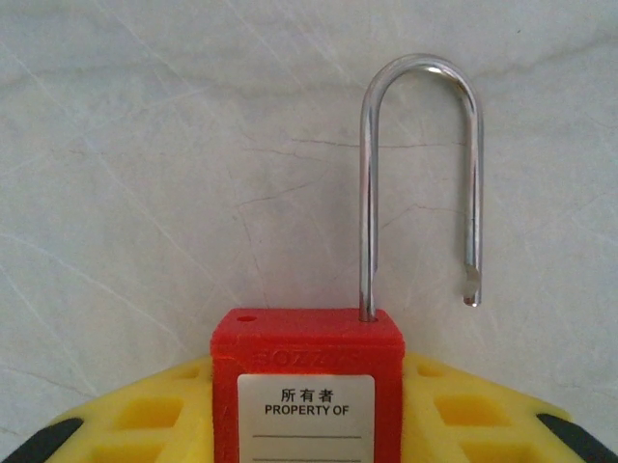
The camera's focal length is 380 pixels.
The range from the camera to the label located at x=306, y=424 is 7.3cm.
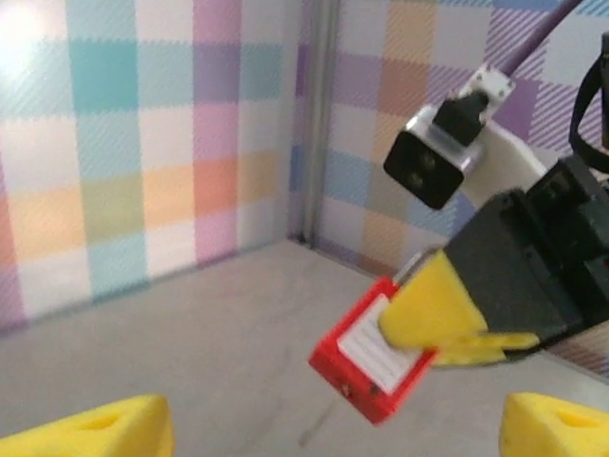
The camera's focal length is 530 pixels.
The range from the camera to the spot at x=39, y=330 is 67.3cm.
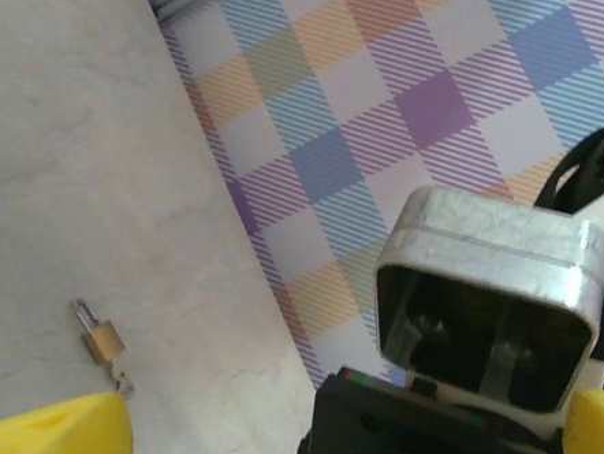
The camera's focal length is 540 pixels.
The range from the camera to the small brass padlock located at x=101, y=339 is 38.5cm.
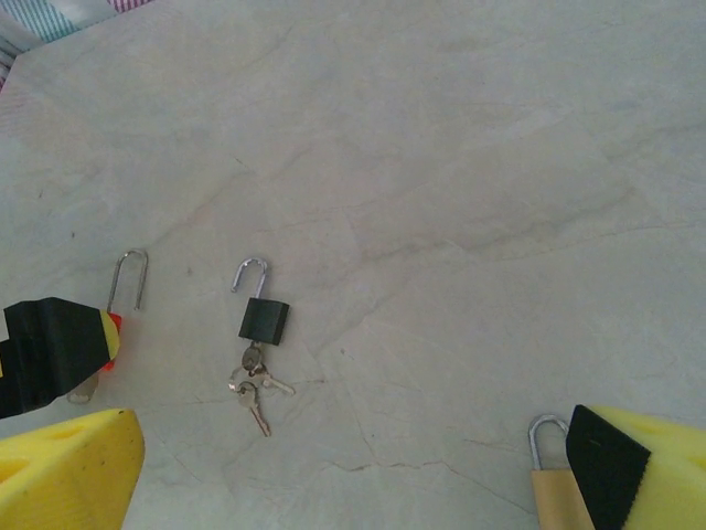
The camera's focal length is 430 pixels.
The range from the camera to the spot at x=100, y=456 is 8.0cm.
